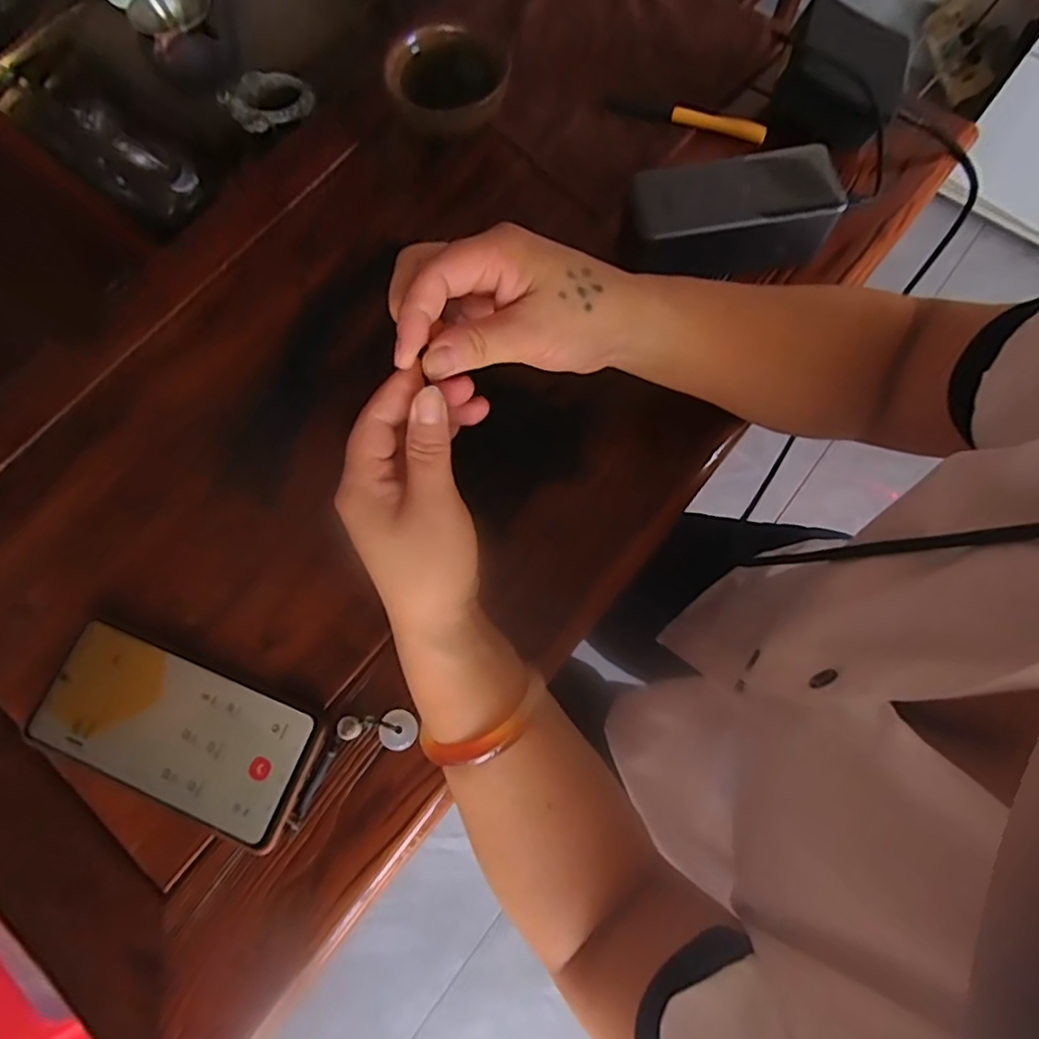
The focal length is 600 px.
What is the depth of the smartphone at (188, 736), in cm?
34.0
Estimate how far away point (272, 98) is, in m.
0.496
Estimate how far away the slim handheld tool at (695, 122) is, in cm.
44.7
